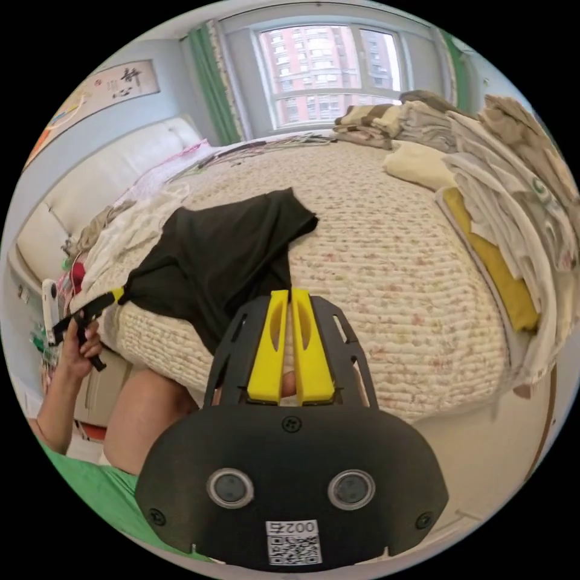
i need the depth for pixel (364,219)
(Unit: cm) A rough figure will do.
29
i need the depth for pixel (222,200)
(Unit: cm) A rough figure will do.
48
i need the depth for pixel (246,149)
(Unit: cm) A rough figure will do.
108
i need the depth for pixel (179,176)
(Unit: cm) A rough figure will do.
107
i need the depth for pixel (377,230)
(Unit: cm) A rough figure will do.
27
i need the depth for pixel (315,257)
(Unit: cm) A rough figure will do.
26
